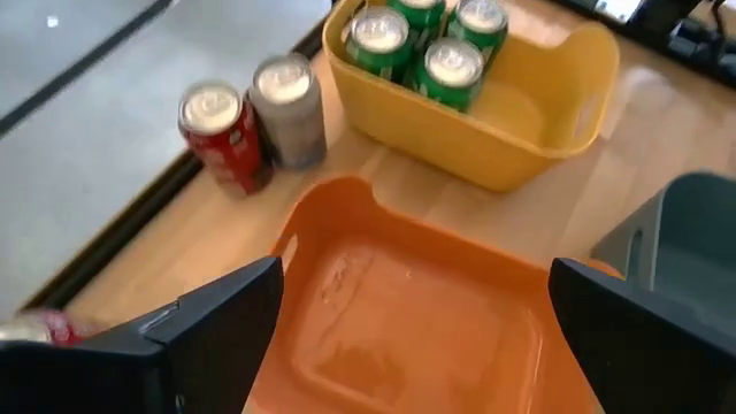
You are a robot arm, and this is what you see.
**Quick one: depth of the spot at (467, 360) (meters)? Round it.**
0.37

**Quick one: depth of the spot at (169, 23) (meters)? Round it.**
1.59

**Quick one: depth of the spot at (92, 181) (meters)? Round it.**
1.29

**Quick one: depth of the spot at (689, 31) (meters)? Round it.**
0.56

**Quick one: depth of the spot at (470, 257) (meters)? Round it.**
0.36

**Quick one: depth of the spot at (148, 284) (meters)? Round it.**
0.38

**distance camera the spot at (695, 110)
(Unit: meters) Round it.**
0.51

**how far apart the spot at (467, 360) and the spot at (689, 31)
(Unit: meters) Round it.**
0.60

